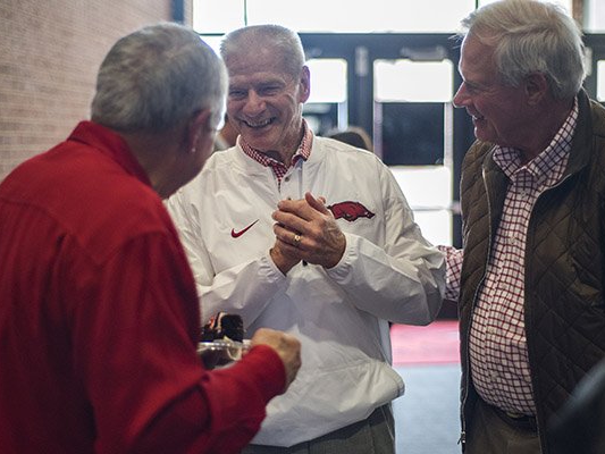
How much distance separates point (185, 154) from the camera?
1660mm

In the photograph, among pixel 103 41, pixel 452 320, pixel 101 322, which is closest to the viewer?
pixel 101 322

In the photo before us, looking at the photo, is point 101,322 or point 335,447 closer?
point 101,322

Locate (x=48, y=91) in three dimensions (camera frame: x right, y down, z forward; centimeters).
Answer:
(-180, -96, 643)

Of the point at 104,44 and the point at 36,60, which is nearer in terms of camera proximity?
the point at 36,60

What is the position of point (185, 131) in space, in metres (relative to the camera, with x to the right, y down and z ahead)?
(-0.21, -0.17, 1.63)

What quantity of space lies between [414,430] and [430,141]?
15.2ft

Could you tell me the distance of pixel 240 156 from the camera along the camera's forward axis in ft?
8.08

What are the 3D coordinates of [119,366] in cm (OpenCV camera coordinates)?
(-28, 22, 141)

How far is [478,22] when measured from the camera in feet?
7.88

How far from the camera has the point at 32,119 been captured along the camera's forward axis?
20.0 ft

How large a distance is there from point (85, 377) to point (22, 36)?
15.8 ft

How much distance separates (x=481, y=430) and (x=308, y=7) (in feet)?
25.7

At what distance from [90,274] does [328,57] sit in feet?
27.0

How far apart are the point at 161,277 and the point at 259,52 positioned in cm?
113

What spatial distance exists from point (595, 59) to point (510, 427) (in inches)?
316

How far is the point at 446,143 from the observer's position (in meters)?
9.56

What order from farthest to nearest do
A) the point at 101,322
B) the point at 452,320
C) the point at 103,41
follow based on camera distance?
the point at 452,320, the point at 103,41, the point at 101,322

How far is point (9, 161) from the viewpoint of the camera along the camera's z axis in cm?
564

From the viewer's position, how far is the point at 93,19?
7.48 m

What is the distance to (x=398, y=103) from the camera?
9.45 metres

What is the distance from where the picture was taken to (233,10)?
32.1 feet
